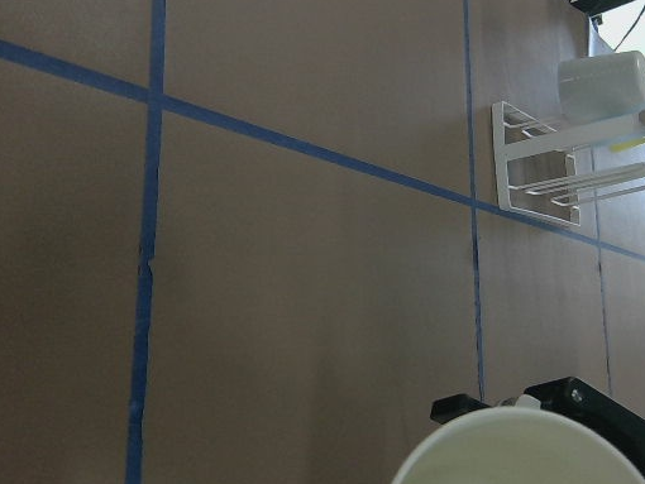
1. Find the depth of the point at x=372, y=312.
Around 49.7 cm.
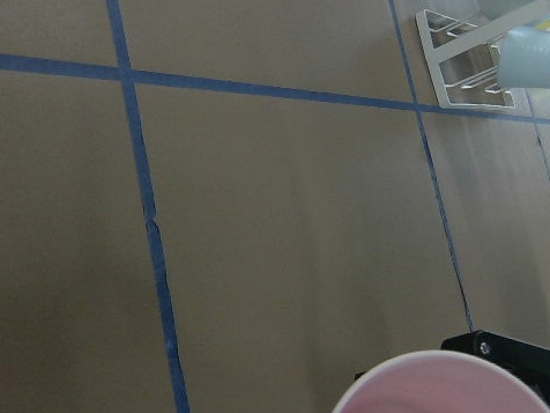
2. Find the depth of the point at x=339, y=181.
Around 51.0 cm.
